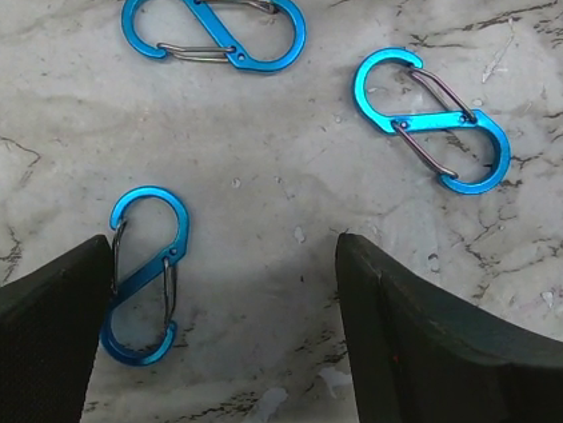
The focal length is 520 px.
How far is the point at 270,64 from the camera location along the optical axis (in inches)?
5.64

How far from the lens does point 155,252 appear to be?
0.15 metres

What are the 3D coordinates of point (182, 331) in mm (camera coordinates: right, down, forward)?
(-29, 35, 154)

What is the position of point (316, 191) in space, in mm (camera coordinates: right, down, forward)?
(10, -6, 153)

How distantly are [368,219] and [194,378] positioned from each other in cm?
6.9

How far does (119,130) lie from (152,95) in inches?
0.55

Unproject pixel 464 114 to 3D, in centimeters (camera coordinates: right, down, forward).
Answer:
(5.1, -2.7, 14.7)

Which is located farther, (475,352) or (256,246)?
(256,246)

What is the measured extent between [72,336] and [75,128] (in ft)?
0.21

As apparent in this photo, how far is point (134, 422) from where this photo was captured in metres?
0.16

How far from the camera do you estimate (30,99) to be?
0.15 meters

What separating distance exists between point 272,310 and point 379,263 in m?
0.05

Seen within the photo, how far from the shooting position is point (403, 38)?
0.495ft

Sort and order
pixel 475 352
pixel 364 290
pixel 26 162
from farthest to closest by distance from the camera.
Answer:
pixel 26 162, pixel 364 290, pixel 475 352

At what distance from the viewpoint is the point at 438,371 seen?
2.95 inches

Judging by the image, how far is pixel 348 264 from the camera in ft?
0.43

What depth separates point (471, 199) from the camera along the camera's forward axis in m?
0.16

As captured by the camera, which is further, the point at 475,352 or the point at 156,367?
the point at 156,367

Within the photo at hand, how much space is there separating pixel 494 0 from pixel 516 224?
66mm

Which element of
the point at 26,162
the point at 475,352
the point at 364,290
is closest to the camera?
the point at 475,352

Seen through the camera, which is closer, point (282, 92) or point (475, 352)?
point (475, 352)

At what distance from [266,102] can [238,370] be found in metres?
0.08

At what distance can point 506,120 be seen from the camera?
0.509 feet
